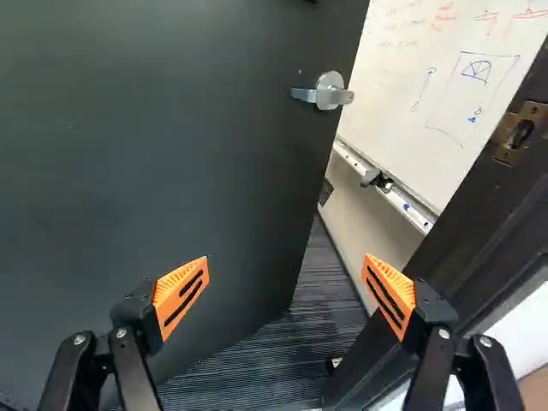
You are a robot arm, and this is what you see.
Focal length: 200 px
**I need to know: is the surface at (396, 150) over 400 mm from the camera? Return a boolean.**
true

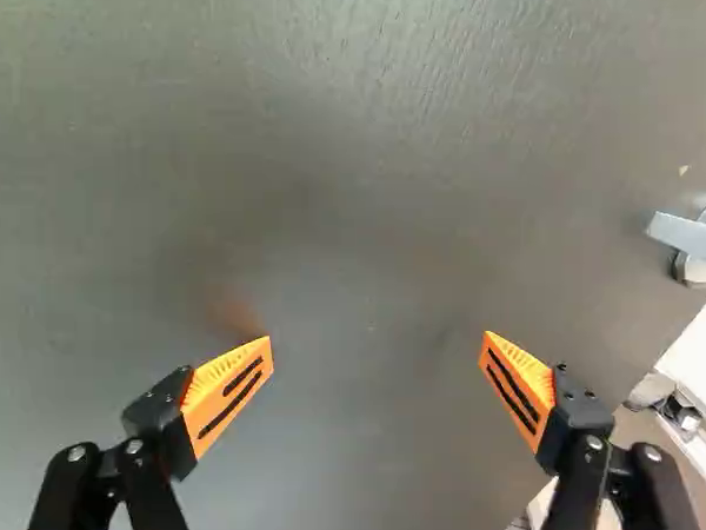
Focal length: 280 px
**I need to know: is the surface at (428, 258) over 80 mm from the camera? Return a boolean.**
true

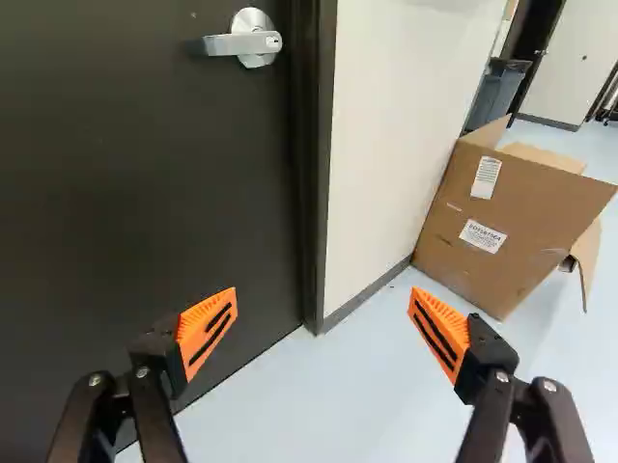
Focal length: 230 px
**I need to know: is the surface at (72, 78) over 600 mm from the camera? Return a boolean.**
false

